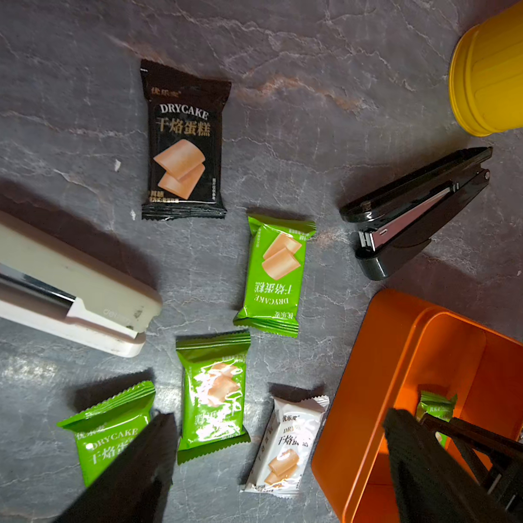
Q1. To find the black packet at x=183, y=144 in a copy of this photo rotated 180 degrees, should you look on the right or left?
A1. Right.

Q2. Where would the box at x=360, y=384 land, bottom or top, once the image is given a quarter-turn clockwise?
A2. Bottom.

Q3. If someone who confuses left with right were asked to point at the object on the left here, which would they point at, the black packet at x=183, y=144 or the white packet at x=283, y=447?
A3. The white packet.

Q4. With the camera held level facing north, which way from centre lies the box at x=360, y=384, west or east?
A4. East.

